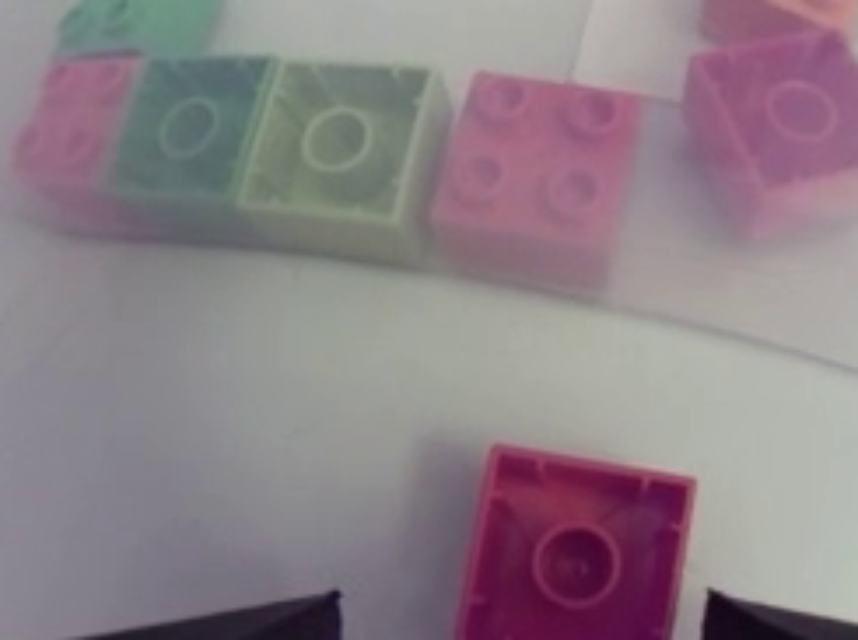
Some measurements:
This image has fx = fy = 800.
(1) how wide the magenta brick at pixel [530, 201] is?
A) 0.065 m B) 0.031 m
Solution: B)
(2) Let me know the depth of the magenta brick at pixel [530, 201].
A) 0.089 m B) 0.133 m
Solution: B)
(3) What's the depth to the pink duplo brick at pixel [583, 519]?
A) 0.120 m B) 0.202 m
Solution: A)
